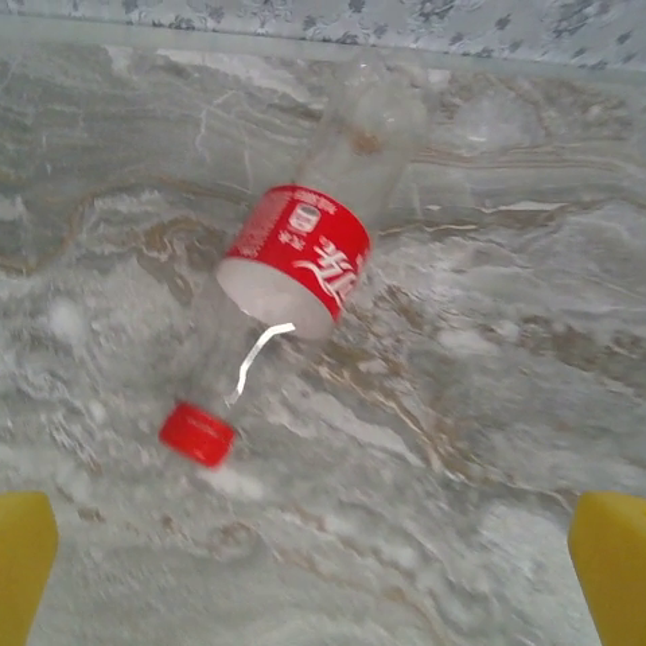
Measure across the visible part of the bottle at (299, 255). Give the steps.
Actual size ~ 5.7 cm
Endpoints: (246, 221), (351, 289)
Size in the image = sqrt((351 - 246)**2 + (289 - 221)**2) = 125 px
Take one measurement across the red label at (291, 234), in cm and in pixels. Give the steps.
Actual size ~ 5.6 cm
Endpoints: (253, 212), (358, 273)
Size in the image = sqrt((358 - 253)**2 + (273 - 212)**2) = 121 px
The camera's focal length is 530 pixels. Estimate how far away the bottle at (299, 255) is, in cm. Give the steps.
Depth = focal length * actual size / size in the image = 530 * 5.7 / 125 = 24.2 cm
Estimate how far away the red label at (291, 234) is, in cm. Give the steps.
Depth = focal length * actual size / size in the image = 530 * 5.6 / 121 = 24.5 cm
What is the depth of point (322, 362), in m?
0.283
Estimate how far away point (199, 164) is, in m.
0.297
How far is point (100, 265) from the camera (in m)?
0.265
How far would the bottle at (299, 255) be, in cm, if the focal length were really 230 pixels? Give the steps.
Depth = focal length * actual size / size in the image = 230 * 5.7 / 125 = 10.5 cm
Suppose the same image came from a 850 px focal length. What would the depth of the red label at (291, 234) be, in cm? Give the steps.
Depth = focal length * actual size / size in the image = 850 * 5.6 / 121 = 39.3 cm
